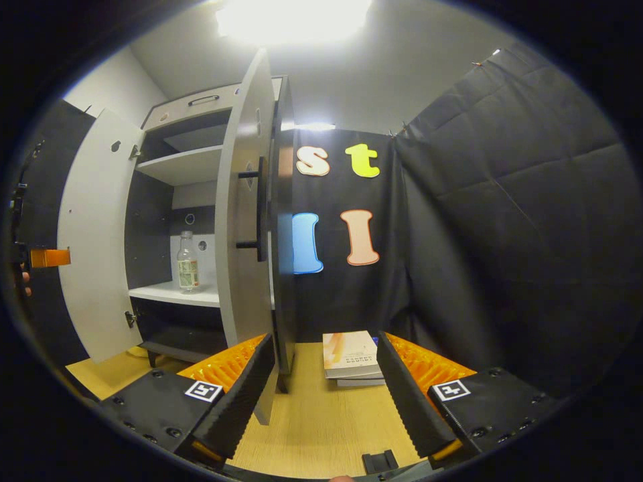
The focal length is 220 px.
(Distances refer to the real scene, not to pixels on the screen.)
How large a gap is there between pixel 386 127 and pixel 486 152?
36.13 inches

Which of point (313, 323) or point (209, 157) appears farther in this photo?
point (313, 323)

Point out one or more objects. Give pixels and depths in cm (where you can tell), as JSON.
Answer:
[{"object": "wooden table", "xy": [311, 428]}, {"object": "bottle", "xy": [187, 263], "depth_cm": 54.2}]

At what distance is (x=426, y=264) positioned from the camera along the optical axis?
2.986 ft

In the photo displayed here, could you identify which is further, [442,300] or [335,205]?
[335,205]

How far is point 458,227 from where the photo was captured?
741 millimetres

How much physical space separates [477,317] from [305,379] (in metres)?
0.670

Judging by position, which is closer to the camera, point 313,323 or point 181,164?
point 181,164

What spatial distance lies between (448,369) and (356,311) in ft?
3.139

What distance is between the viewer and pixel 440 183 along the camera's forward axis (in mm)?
840

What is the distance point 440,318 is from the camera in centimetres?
77.2

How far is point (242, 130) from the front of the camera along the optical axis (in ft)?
0.821

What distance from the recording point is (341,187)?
43.61 inches

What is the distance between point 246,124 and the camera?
262 mm

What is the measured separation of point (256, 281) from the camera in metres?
0.337

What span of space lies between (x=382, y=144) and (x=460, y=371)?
1.441 metres

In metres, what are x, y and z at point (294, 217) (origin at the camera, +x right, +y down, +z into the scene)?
(-0.120, -0.119, 0.930)

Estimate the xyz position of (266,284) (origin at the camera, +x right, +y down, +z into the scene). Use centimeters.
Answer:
(-11.3, 10.2, 41.9)
